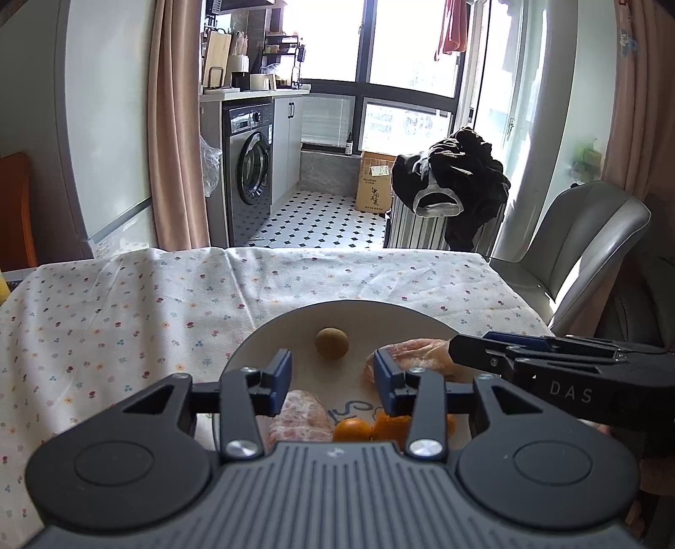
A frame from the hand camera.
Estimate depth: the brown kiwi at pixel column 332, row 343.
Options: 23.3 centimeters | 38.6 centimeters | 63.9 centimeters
23.3 centimeters
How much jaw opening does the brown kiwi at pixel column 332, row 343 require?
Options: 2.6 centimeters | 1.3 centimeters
2.6 centimeters
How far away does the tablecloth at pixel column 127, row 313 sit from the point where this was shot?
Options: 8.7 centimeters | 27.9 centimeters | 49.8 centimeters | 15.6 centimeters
27.9 centimeters
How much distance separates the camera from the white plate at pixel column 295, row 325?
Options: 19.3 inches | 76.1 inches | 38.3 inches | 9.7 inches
9.7 inches
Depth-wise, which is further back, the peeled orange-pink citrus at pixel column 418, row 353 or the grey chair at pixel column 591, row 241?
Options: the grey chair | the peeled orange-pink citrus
the grey chair
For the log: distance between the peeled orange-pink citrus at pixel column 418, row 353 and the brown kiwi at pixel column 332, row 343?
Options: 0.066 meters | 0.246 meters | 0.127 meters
0.066 meters
